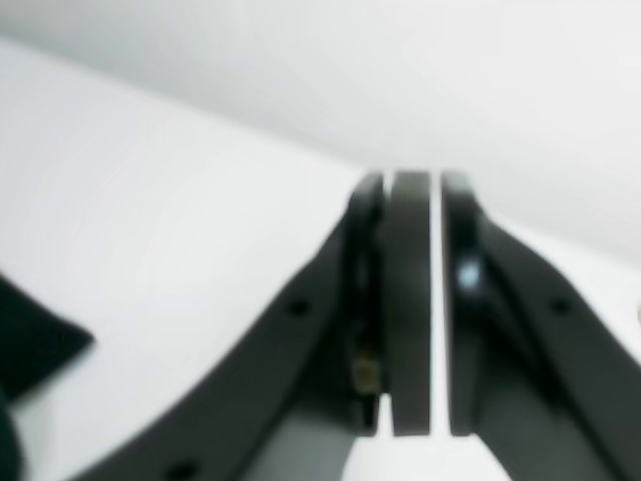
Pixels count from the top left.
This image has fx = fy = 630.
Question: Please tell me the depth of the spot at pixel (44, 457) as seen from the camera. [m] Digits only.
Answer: 0.356

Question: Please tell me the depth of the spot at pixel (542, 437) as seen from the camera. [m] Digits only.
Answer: 0.075

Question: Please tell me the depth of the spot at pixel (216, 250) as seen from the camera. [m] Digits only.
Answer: 0.482

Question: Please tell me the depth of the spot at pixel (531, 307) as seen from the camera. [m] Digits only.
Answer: 0.082

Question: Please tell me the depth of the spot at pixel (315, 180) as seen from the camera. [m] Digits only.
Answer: 0.564

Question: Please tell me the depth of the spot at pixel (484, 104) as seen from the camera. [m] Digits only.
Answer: 0.577

